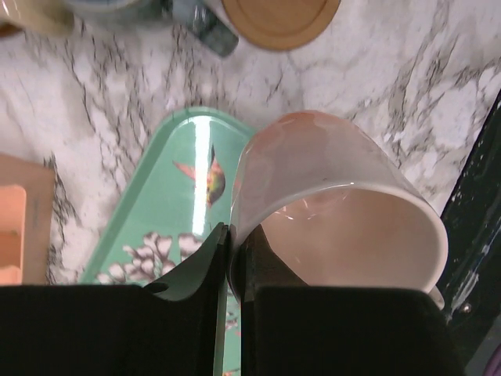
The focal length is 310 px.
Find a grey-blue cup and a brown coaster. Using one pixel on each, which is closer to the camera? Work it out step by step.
Grey-blue cup: pixel (192, 13), depth: about 15.6 cm
Brown coaster: pixel (279, 25), depth: about 22.7 cm
Compare the depths: 15.6 < 22.7
Answer: grey-blue cup
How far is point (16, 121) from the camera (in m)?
0.255
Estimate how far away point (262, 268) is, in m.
0.088
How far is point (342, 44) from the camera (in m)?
0.240
